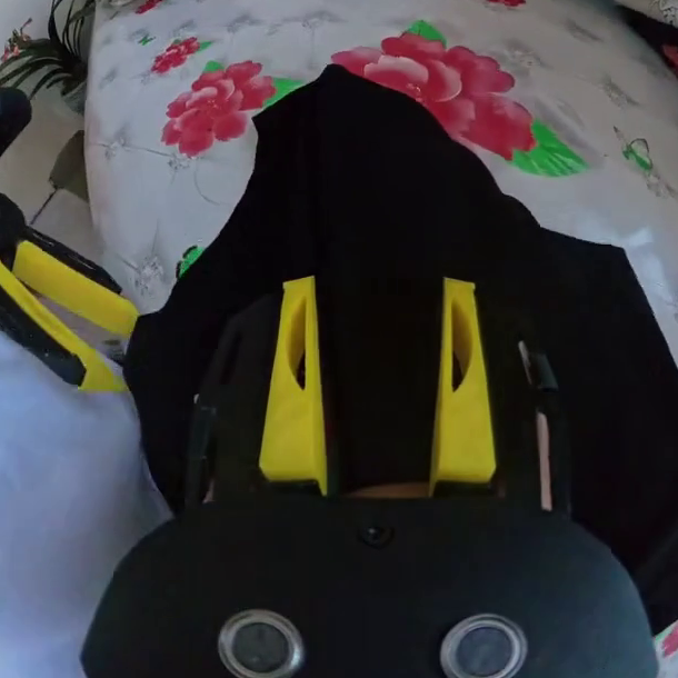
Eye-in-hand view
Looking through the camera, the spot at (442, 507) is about 5.1 centimetres away.
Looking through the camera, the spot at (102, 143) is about 28.0 centimetres away.
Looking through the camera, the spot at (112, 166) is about 27.0 centimetres away.
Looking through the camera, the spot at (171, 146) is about 25.7 centimetres away.
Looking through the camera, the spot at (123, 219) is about 25.6 centimetres away.
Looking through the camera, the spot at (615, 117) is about 18.4 centimetres away.
